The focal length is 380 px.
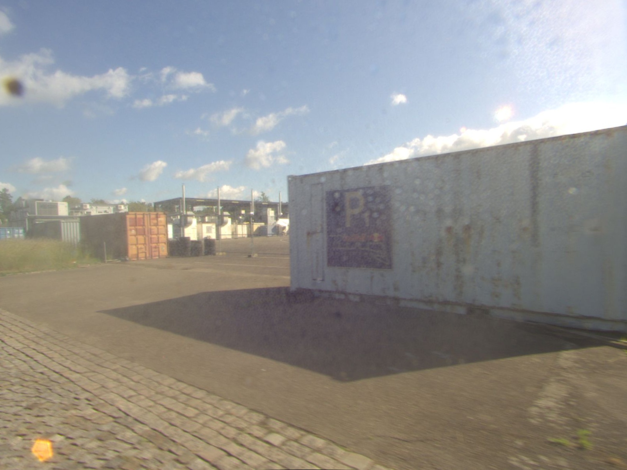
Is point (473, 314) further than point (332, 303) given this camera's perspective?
No

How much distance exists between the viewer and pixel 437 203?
6476 millimetres

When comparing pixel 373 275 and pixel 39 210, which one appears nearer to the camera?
pixel 373 275

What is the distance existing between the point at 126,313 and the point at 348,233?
14.7 feet

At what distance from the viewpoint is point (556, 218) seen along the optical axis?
544cm

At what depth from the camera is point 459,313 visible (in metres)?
6.30

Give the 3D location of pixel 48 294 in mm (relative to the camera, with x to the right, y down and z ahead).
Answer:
(-6811, 1459, 9700)

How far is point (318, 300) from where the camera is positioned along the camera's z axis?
7.90 m

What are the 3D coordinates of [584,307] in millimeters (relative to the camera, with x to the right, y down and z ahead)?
(3652, 938, 5245)

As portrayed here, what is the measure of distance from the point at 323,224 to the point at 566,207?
423 centimetres

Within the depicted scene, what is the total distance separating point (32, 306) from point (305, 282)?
5824 millimetres

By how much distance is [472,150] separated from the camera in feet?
20.0

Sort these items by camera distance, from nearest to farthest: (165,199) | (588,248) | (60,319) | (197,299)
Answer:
(588,248) → (60,319) → (197,299) → (165,199)

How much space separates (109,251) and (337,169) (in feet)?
55.9

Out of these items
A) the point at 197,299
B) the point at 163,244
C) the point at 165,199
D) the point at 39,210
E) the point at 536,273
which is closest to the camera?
the point at 536,273

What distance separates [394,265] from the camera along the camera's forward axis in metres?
7.00

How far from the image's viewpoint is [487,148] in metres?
5.95

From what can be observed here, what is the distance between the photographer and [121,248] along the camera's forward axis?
827 inches

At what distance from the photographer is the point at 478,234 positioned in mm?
6091

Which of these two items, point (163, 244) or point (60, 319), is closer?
point (60, 319)

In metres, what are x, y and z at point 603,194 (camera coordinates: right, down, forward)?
(3.78, -0.51, 5.11)

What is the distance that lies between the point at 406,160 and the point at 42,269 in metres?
16.7

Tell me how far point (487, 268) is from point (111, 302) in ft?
24.5
